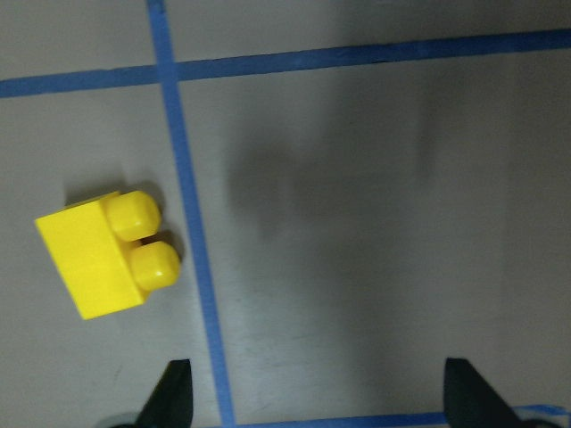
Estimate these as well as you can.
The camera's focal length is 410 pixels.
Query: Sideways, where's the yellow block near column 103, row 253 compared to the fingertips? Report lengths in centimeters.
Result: Left 10.7 centimeters.
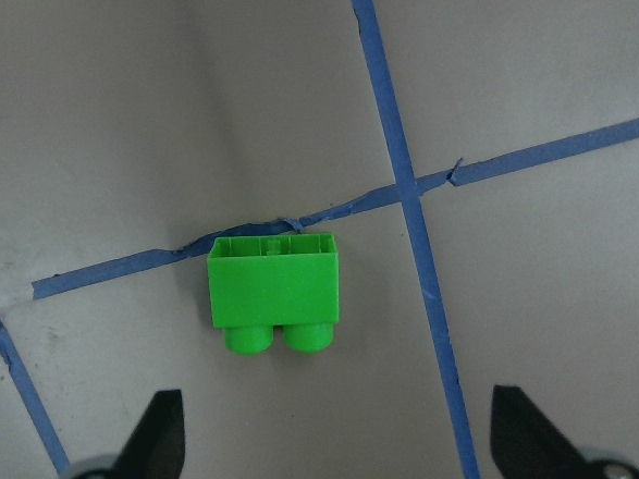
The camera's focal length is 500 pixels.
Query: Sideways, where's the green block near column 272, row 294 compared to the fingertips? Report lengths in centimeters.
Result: Left 2.4 centimeters.
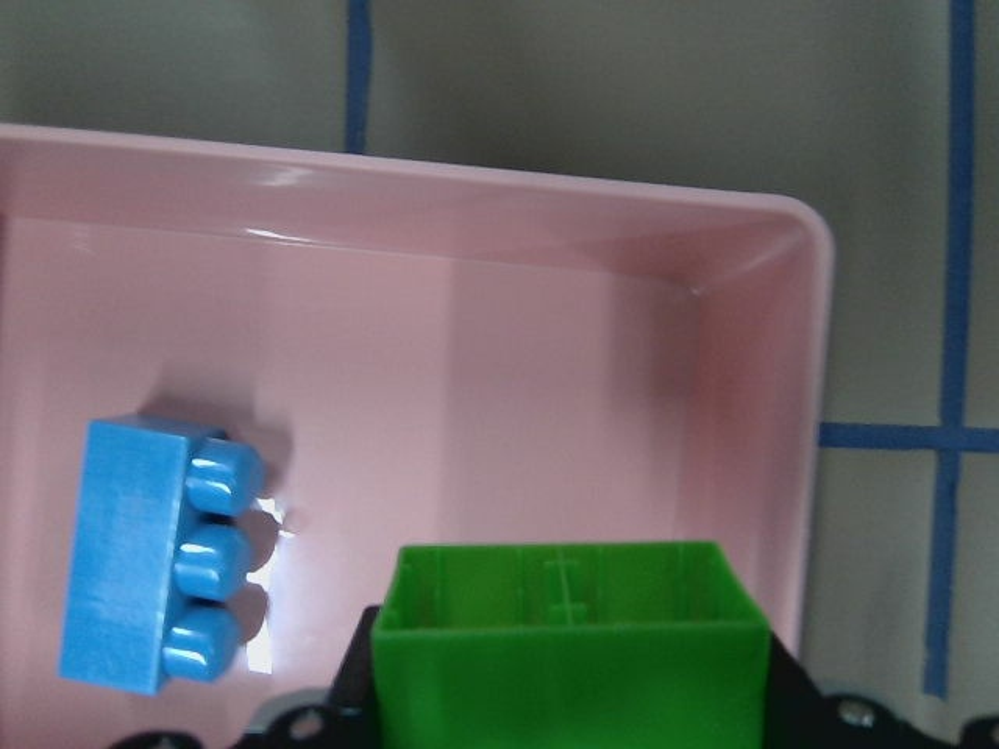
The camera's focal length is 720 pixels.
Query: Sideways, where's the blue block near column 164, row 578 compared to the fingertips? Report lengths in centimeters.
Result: Left 13.7 centimeters.
